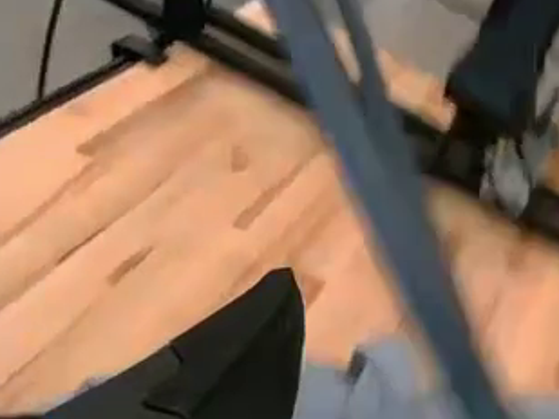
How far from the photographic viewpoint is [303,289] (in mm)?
508

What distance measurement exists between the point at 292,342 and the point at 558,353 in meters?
0.48

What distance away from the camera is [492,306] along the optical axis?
51.7 centimetres

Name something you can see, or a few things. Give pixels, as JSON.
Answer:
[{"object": "blurred hanger bar", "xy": [359, 141]}]

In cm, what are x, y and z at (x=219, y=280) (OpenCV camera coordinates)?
(-4.7, 5.9, 50.2)

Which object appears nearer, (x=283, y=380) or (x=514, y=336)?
(x=283, y=380)

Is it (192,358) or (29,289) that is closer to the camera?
(192,358)

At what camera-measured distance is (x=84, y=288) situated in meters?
0.48

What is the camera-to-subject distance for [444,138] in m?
0.65

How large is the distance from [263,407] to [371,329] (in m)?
0.42

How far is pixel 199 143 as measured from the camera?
2.014ft

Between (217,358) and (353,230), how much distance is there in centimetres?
49.7

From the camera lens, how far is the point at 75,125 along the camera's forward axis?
60.5cm

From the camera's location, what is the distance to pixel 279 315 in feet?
0.28

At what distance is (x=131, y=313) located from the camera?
1.541ft

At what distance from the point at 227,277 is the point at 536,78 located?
34.3cm

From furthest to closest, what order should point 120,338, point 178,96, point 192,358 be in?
point 178,96, point 120,338, point 192,358

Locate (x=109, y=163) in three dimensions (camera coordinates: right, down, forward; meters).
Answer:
(-0.153, -0.043, 0.577)
